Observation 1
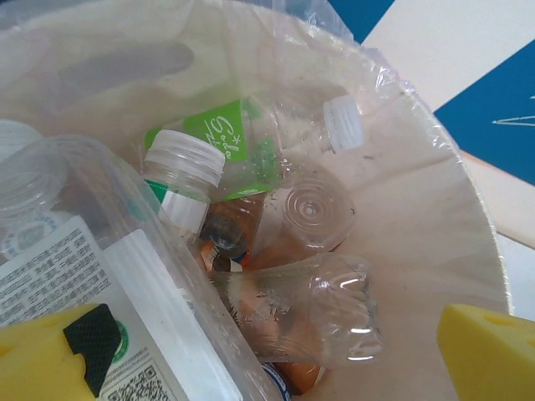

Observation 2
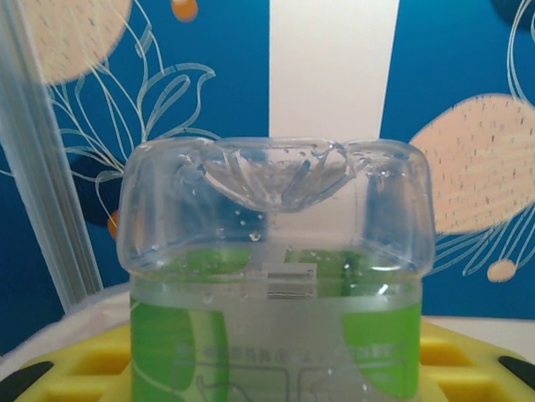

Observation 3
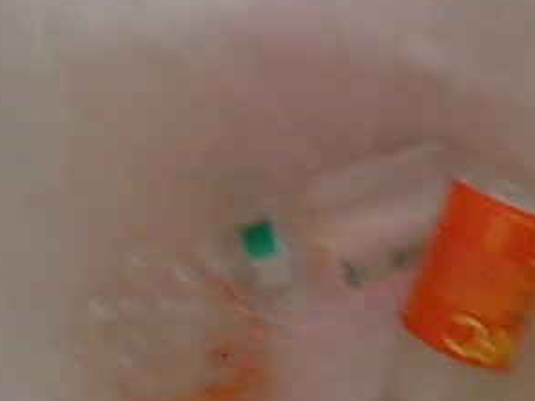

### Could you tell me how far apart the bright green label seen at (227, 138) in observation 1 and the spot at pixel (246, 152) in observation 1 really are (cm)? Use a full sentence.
The 3D distance between the bright green label seen at (227, 138) in observation 1 and the spot at pixel (246, 152) in observation 1 comes to 1.5 cm.

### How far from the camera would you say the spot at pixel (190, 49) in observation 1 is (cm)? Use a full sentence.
The photo places the spot at pixel (190, 49) in observation 1 at a depth of 17.8 cm.

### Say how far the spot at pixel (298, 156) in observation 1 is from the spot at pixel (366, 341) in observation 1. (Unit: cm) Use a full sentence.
Measured point to point, the spot at pixel (298, 156) in observation 1 and the spot at pixel (366, 341) in observation 1 are 12.6 cm apart.

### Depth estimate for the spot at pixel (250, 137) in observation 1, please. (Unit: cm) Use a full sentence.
The spot at pixel (250, 137) in observation 1 appears at a camera distance of 21.2 cm.

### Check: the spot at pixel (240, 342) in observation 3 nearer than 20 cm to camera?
No.

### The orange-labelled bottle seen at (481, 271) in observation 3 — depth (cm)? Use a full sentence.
Looking through the camera, the orange-labelled bottle seen at (481, 271) in observation 3 is about 30.9 cm away.

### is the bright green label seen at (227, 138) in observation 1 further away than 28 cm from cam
No.

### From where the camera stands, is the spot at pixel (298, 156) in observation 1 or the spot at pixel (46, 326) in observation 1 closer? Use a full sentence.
Measured from the camera, the closer of the spot at pixel (298, 156) in observation 1 and the spot at pixel (46, 326) in observation 1 is the spot at pixel (46, 326) in observation 1.

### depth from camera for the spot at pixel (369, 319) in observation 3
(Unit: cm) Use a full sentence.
From the lens, the spot at pixel (369, 319) in observation 3 is about 35.5 cm away.

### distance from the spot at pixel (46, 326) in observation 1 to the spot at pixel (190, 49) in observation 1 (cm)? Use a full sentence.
As the crow flies, the spot at pixel (46, 326) in observation 1 to the spot at pixel (190, 49) in observation 1 is 15.1 cm.

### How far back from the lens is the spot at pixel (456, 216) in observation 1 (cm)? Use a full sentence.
From the lens, the spot at pixel (456, 216) in observation 1 is about 19.8 cm away.

